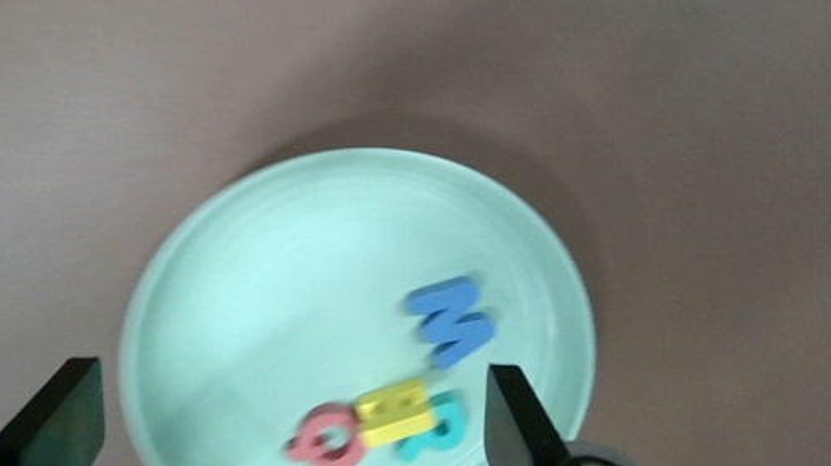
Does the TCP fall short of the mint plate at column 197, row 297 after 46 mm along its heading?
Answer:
Yep.
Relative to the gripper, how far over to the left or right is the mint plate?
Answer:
50 mm to the left.
